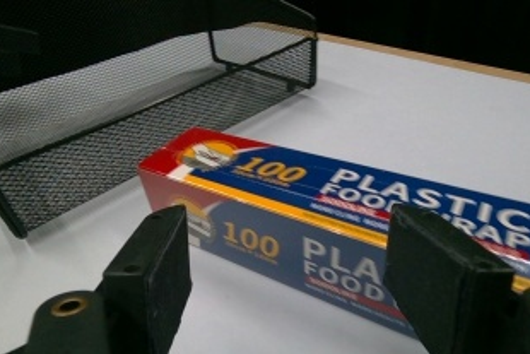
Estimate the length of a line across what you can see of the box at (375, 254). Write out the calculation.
Real span: about 7.3 cm
Opposite edges: (361, 315), (394, 173)
Span in pixels = sqrt((394 - 361)^2 + (315 - 173)^2) = 146 px
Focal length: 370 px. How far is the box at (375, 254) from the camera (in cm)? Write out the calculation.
Distance = focal length * real span / span in pixels = 370 * 7.3 / 146 = 18.5 cm
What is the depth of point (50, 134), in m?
0.387
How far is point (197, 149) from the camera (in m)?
0.226
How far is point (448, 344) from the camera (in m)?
0.075
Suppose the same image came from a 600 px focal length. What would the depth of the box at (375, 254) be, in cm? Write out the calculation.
Distance = focal length * real span / span in pixels = 600 * 7.3 / 146 = 30.0 cm
